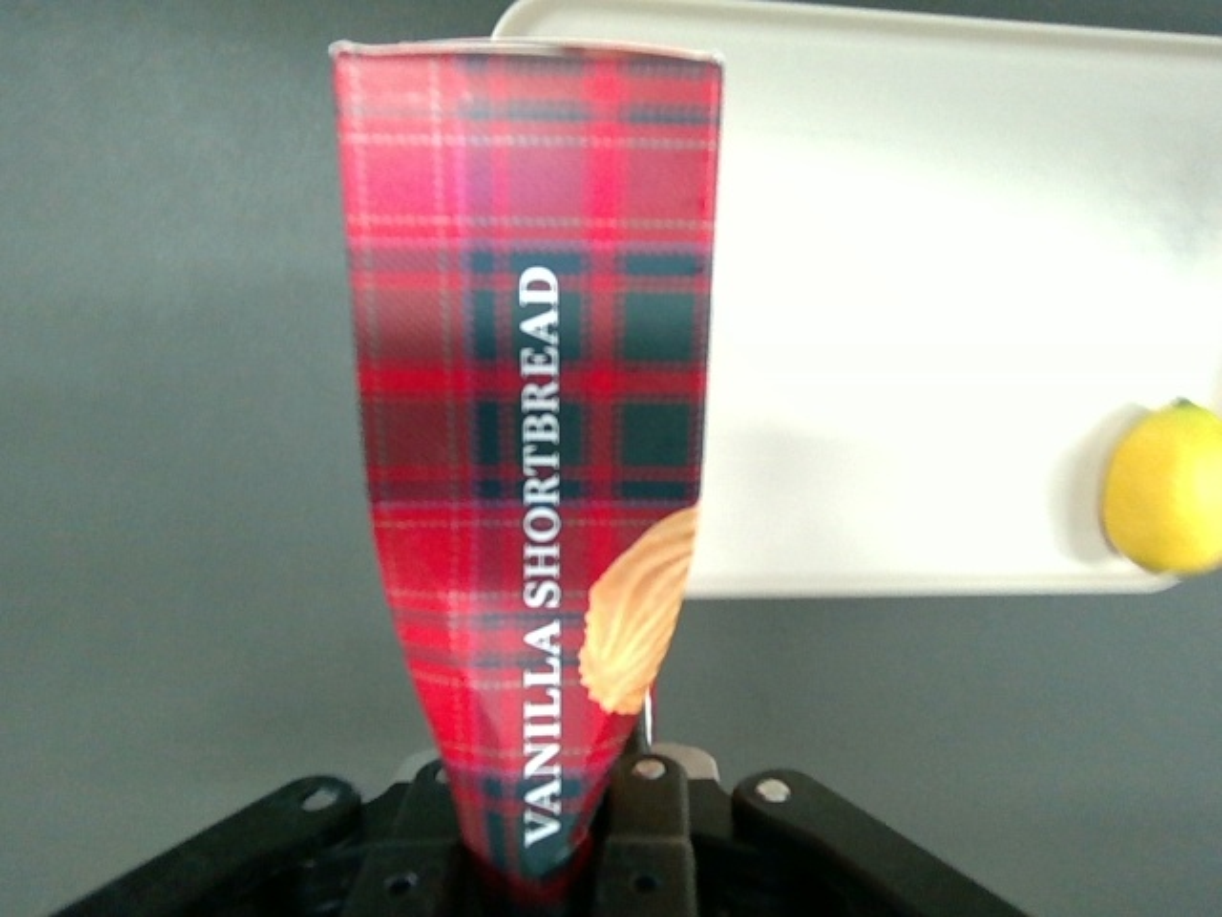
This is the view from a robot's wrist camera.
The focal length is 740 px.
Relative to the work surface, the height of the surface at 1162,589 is 0 cm.
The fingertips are 21 cm off the work surface.
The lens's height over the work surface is 35 cm.
